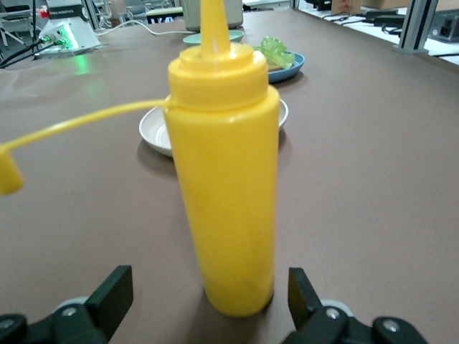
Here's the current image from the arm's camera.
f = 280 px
How far must I translate sideways so my jaws align with the yellow mustard bottle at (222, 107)? Measure in meters. Answer in JSON. Count left as positive. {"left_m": -0.007}
I'd like the distance from the camera to the yellow mustard bottle. Measure in meters. Answer in JSON. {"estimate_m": 0.092}
up/down in my cam frame to face the yellow mustard bottle
Answer in JSON. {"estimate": "up"}
